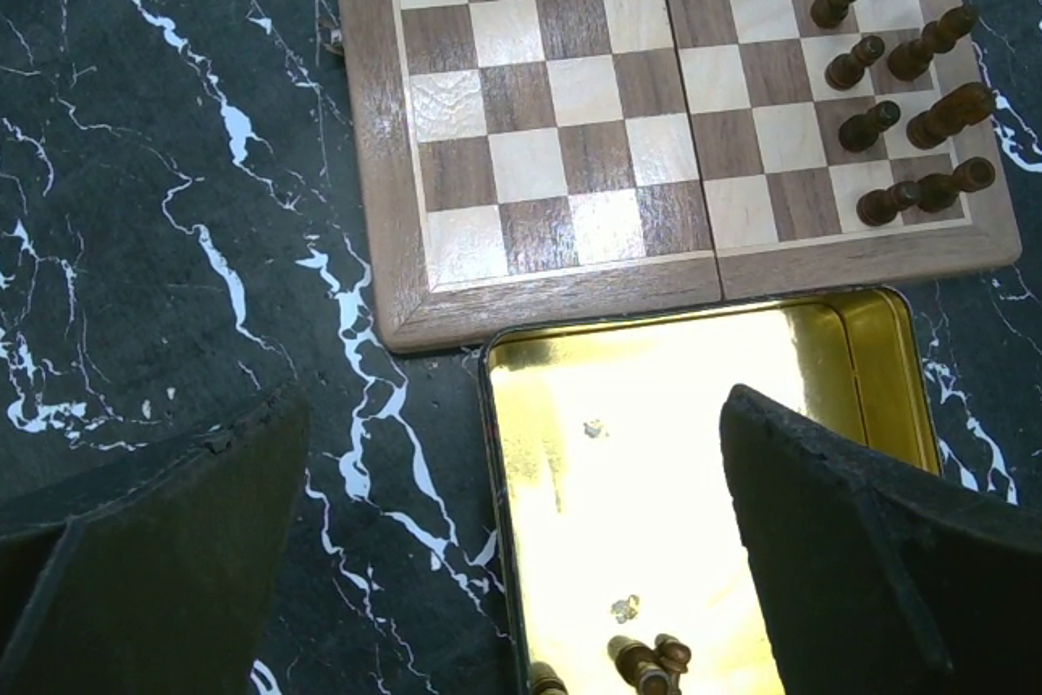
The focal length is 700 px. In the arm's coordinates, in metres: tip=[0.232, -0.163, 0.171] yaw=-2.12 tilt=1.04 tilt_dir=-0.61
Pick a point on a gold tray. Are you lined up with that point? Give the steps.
Gold tray: at (605, 391)
Where the gripper would land if lowered straight down: (488, 410)
Gap right in the picture ≈ 0.053 m
Gap up in the picture ≈ 0.010 m
Picture right, in the arm's axes = (cos(yaw), sin(yaw)) = (cos(-2.12), sin(-2.12)) = (-0.522, -0.853)
Picture up, in the arm's axes = (-sin(yaw), cos(yaw)) = (0.853, -0.522)
Move = gap right × picture right + gap up × picture up = 0.053 × (-0.522, -0.853) + 0.010 × (0.853, -0.522) = (-0.019, -0.050) m
Target = tip + move = (0.232, -0.163) + (-0.019, -0.050) = (0.213, -0.213) m
Distance to move = √((-0.019)² + (-0.050)²) = 0.053 m
Lined up (within 0.02 m)? 0.053 ≥ 0.02, so no
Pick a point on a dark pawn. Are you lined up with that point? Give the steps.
Dark pawn: at (834, 4)
Where the gripper would land if lowered straight down: (488, 410)
Gap right in the picture ≈ 0.151 m
Gap up in the picture ≈ 0.178 m
Picture right, in the arm's axes = (cos(yaw), sin(yaw)) = (cos(-2.12), sin(-2.12)) = (-0.522, -0.853)
Picture up, in the arm's axes = (-sin(yaw), cos(yaw)) = (0.853, -0.522)
Move = gap right × picture right + gap up × picture up = 0.151 × (-0.522, -0.853) + 0.178 × (0.853, -0.522) = (0.073, -0.222) m
Target = tip + move = (0.232, -0.163) + (0.073, -0.222) = (0.305, -0.385) m
Distance to move = √(0.073² + (-0.222)²) = 0.234 m
Lined up (within 0.02 m)? 0.234 ≥ 0.02, so no
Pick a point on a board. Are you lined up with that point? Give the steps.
Board: at (609, 173)
Where the gripper would land if lowered straight down: (488, 410)
Gap right in the picture ≈ 0.052 m
Gap up in the picture ≈ 0.101 m
Picture right, in the arm's axes = (cos(yaw), sin(yaw)) = (cos(-2.12), sin(-2.12)) = (-0.522, -0.853)
Picture up, in the arm's axes = (-sin(yaw), cos(yaw)) = (0.853, -0.522)
Move = gap right × picture right + gap up × picture up = 0.052 × (-0.522, -0.853) + 0.101 × (0.853, -0.522) = (0.059, -0.097) m
Target = tip + move = (0.232, -0.163) + (0.059, -0.097) = (0.291, -0.260) m
Distance to move = √(0.059² + (-0.097)²) = 0.114 m
Lined up (within 0.02 m)? 0.114 ≥ 0.02, so no
